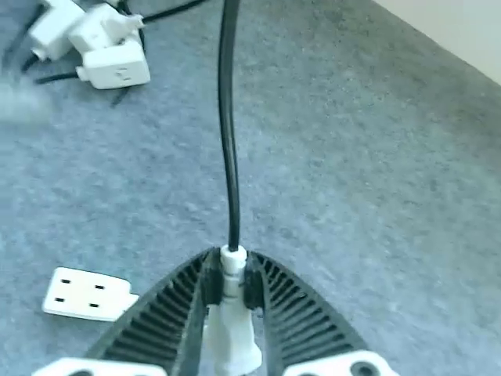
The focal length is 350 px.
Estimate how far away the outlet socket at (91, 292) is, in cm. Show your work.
Real size ~ 2.9 cm
Edges: (87, 319), (95, 273)
Size in pixels = sqrt((95 - 87)**2 + (319 - 273)**2) = 47 px
Distance = focal length * real size / size in pixels = 350 * 2.9 / 47 = 21.6 cm
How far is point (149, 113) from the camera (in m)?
0.31
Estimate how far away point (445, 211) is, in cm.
31.7
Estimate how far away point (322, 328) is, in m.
0.09
